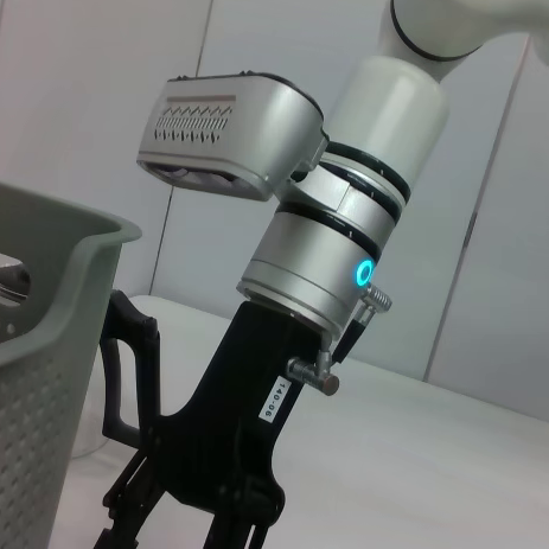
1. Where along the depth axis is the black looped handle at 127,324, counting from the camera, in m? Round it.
0.49 meters
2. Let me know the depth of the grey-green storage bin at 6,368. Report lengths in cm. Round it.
27 centimeters
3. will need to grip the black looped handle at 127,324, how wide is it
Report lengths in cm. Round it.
4 centimeters
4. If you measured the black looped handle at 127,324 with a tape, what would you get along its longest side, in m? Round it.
0.10 meters
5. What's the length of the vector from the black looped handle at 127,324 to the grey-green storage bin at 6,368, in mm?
222 millimeters
